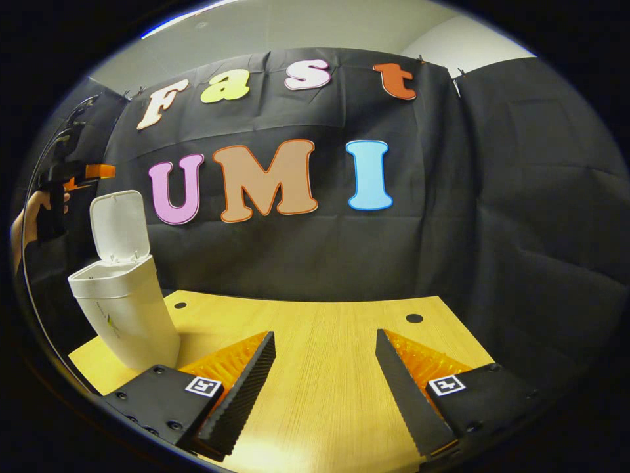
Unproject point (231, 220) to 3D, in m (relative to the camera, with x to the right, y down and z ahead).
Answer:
(-0.310, -0.074, 0.761)

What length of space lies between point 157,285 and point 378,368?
563 millimetres

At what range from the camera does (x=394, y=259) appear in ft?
2.481

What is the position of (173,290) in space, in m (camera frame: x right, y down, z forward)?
(-0.665, 0.266, 0.820)

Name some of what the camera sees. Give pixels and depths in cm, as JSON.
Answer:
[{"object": "bench", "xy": [326, 341], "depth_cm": 48.9}]

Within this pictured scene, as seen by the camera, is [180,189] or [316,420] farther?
[180,189]

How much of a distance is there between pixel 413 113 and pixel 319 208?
60.4 cm

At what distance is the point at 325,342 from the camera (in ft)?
1.596

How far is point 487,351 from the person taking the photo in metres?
0.589

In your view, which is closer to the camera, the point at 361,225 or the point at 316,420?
the point at 316,420

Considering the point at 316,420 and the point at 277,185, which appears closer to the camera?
the point at 316,420

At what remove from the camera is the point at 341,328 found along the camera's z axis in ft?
1.805

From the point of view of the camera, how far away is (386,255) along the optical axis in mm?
756

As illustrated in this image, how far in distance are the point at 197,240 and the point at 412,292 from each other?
0.898m

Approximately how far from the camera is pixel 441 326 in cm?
49.5

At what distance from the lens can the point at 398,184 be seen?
0.721 m

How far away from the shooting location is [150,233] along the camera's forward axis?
76.9 centimetres

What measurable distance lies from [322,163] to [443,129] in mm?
550
